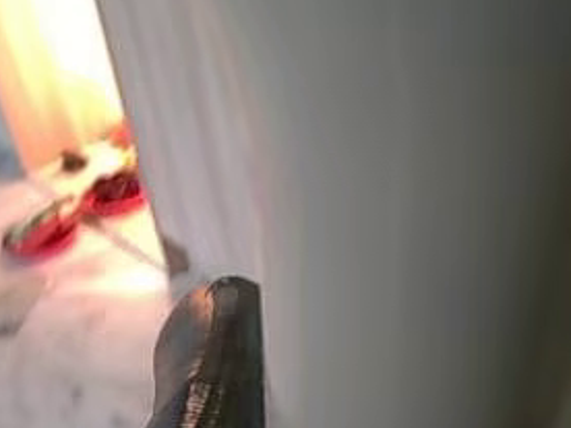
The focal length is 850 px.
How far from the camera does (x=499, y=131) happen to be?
0.191 ft

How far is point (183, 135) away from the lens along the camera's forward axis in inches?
48.74

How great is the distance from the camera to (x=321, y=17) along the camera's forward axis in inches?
2.30

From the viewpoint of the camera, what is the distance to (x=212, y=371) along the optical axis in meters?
0.07

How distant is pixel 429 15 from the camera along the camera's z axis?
5.5 cm

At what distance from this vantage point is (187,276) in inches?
59.12

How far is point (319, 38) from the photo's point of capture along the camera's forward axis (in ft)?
0.19

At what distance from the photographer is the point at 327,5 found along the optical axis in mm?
58

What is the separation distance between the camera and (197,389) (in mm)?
70
